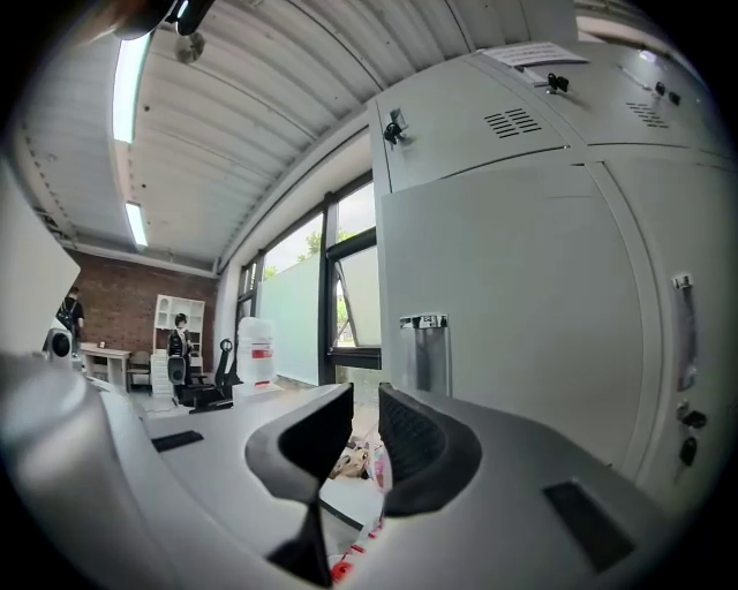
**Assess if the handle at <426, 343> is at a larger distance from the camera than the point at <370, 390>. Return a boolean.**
false

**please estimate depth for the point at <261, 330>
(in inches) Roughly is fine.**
The camera is 42 in from the point at <261, 330>.

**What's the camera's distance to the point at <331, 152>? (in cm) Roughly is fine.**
Approximately 122 cm.

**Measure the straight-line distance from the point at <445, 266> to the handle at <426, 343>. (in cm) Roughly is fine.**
~8 cm

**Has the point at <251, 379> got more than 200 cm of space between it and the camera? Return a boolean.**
false

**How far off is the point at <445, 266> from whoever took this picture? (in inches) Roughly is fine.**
It's 7 in away.

